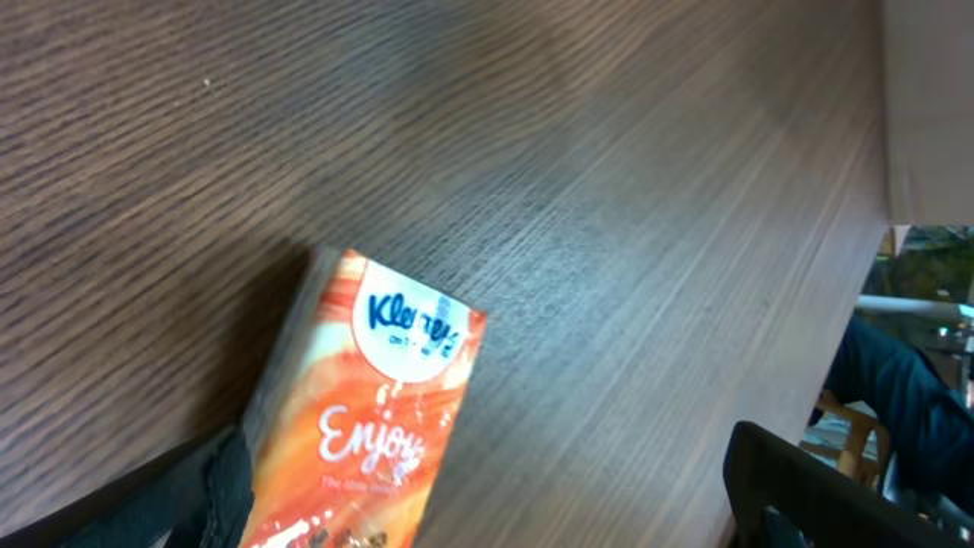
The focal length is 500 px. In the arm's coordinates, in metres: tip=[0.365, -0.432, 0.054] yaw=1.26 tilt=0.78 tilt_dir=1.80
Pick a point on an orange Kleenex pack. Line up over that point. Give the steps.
Orange Kleenex pack: pixel (353, 408)
Where the gripper would land: (392, 400)
Gap right in the image ~ -0.010 m
Gap up in the image ~ 0.001 m
Image right, in the arm's axes = (cos(yaw), sin(yaw)) = (cos(1.26), sin(1.26)) = (0.306, 0.952)
Image up, in the arm's axes = (-sin(yaw), cos(yaw)) = (-0.952, 0.306)
Move = gap right * image right + gap up * image up = -0.010 * (0.306, 0.952) + 0.001 * (-0.952, 0.306) = (-0.004, -0.009) m
New position = tip + move = (0.365, -0.432) + (-0.004, -0.009) = (0.361, -0.441) m
Length of the move = sqrt((-0.004)**2 + (-0.009)**2) = 0.010 m
Lined up before moving (within 0.02 m)? 0.010 < 0.02, so yes
